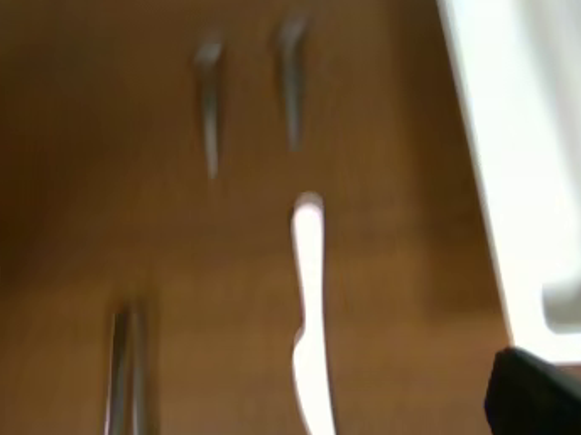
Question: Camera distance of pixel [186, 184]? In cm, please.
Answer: 44 centimeters or so.

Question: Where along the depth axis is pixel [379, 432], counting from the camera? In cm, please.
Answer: It's roughly 37 centimeters from the lens.

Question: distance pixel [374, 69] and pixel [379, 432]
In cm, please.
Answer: It's about 26 centimeters.

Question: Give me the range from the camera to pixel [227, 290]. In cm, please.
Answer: Looks like 41 centimeters.

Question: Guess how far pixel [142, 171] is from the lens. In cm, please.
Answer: Depth: 46 centimeters.

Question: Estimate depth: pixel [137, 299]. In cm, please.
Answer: Depth: 43 centimeters.

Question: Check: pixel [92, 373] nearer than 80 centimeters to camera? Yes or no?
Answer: Yes.

